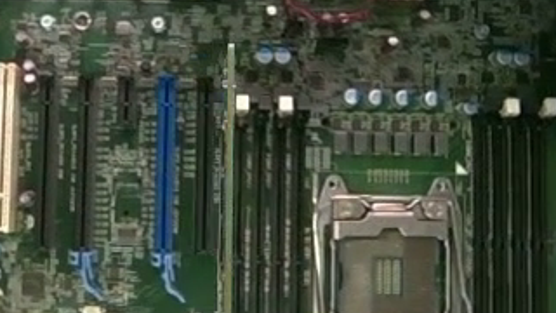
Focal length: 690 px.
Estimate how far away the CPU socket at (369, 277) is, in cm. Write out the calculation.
Actual size ≈ 7.8 cm
Edge pixels: (315, 277), (464, 277)
Apparent size = 464 - 315 = 149 px
Distance = focal length × actual size / apparent size = 690 × 7.8 / 149 = 36.1 cm
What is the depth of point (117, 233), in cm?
35.5
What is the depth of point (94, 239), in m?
0.354
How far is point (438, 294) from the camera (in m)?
0.350
